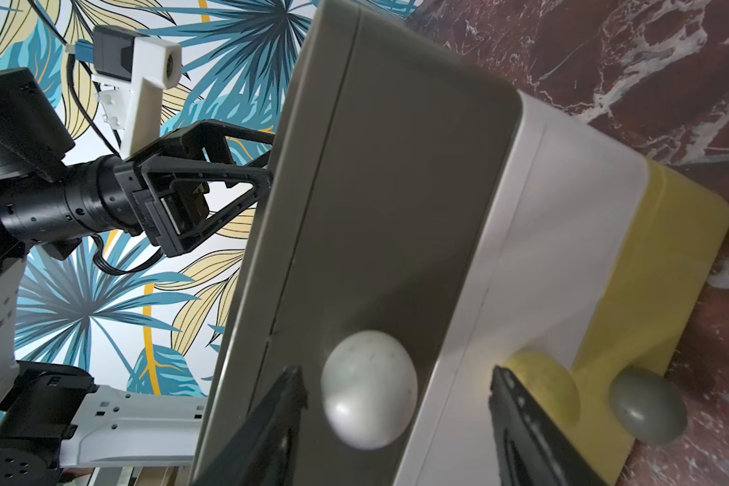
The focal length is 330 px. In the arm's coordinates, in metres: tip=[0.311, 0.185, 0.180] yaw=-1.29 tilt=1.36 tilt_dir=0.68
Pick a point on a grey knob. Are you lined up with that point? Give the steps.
Grey knob: pixel (646, 403)
Going straight down, the gripper lands at: (396, 384)
Offset right in the image ≈ 0.001 m
Offset up in the image ≈ 0.004 m
Image right, in the arm's axes = (cos(yaw), sin(yaw)) = (cos(-1.29), sin(-1.29)) = (0.277, -0.961)
Image up, in the arm's axes = (-sin(yaw), cos(yaw)) = (0.961, 0.277)
Move = offset right × image right + offset up × image up = 0.001 × (0.277, -0.961) + 0.004 × (0.961, 0.277) = (0.004, 0.000) m
New position = tip + move = (0.311, 0.185) + (0.004, 0.000) = (0.315, 0.185) m
Distance to move = √(0.004² + 0.000²) = 0.004 m
Lined up (within 0.02 m)? 0.004 < 0.02, so yes
